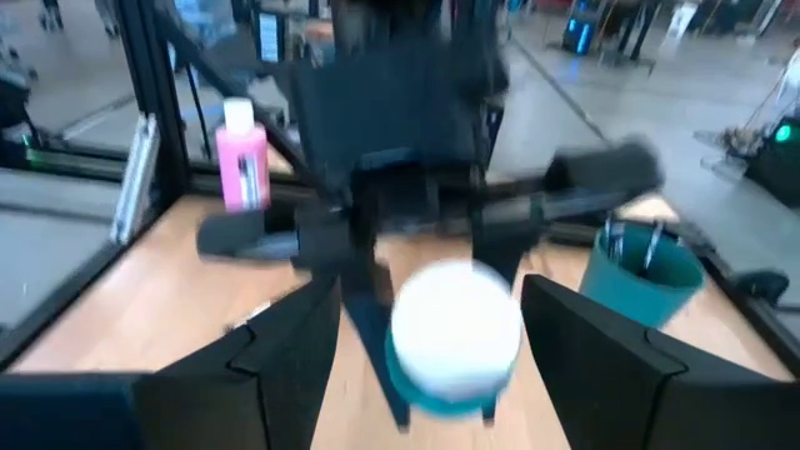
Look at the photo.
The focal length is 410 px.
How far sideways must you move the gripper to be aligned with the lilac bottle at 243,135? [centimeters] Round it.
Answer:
To line the gripper up with the lilac bottle at 243,135, it needs to move 17 centimeters to the left.
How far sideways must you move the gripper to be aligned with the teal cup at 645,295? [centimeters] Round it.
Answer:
To line the gripper up with the teal cup at 645,295, it needs to move 18 centimeters to the right.
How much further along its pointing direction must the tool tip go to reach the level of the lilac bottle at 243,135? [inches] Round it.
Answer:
The approach depth from the fingertips to the lilac bottle at 243,135 is about 12 inches.
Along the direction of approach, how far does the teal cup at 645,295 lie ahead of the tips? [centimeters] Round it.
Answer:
The remaining forward travel before the fingers are even with the teal cup at 645,295 is 18 centimeters.
